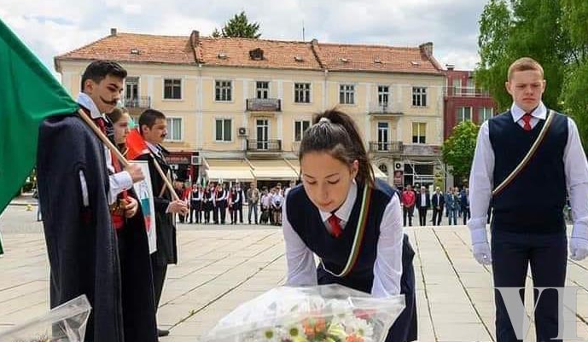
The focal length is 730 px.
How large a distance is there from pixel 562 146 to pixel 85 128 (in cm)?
232

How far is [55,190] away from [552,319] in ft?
8.13

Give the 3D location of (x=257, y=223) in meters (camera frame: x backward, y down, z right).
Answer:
(-25.36, 1.84, -1.28)

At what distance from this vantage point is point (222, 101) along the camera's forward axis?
45.3 m

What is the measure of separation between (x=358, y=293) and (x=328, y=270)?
946 mm

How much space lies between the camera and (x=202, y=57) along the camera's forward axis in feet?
149

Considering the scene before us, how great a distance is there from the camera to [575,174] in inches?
145

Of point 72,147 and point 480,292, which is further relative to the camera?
point 480,292

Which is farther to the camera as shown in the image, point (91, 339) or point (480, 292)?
point (480, 292)

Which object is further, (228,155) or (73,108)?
(228,155)

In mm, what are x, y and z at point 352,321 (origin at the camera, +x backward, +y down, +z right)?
(-1729, 359, 138)

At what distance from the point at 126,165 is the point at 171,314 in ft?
10.7

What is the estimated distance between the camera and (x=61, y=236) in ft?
9.98

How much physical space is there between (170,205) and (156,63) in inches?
1586

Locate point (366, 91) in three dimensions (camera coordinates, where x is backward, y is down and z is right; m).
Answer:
(-47.01, -5.14, 4.70)

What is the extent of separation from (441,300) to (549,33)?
82.5 ft

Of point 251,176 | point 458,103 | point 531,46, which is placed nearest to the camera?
point 531,46

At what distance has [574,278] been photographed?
28.1 feet

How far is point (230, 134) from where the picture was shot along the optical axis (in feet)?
150

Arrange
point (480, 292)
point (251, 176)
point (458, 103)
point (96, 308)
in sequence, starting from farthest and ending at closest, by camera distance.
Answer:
1. point (458, 103)
2. point (251, 176)
3. point (480, 292)
4. point (96, 308)

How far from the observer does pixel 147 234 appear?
149 inches

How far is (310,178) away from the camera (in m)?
2.45

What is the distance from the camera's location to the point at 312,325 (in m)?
1.71
